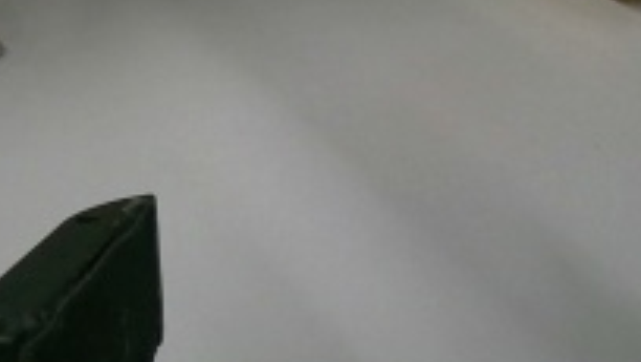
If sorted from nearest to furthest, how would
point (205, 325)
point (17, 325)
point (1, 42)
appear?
point (17, 325) → point (205, 325) → point (1, 42)

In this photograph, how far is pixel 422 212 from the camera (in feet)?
0.595

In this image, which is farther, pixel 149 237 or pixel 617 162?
pixel 617 162

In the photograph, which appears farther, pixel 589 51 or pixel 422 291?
pixel 589 51

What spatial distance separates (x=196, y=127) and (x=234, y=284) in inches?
2.25

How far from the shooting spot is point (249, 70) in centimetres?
22.2

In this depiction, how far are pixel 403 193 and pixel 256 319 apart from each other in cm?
5.3

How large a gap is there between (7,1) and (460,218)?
0.186 meters

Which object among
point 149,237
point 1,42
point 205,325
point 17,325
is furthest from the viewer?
point 1,42

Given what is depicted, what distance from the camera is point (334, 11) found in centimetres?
23.9

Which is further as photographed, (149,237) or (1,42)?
(1,42)

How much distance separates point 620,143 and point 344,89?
83mm

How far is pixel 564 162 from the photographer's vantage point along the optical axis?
0.189 metres

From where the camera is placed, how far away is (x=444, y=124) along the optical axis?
0.661ft

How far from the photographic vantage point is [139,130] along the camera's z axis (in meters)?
0.208

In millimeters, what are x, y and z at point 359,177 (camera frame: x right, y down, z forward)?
(11, -1, 190)

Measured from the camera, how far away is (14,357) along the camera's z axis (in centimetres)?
6.5

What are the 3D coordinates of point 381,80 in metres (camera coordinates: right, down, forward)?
(0.020, -0.032, 0.215)

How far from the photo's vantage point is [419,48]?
0.733 feet

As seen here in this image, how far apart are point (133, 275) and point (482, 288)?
100 millimetres

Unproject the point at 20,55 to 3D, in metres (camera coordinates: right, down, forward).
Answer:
(-0.101, -0.043, 0.236)

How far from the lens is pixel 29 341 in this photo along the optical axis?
6.6 cm

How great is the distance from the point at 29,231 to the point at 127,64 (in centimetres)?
6.8
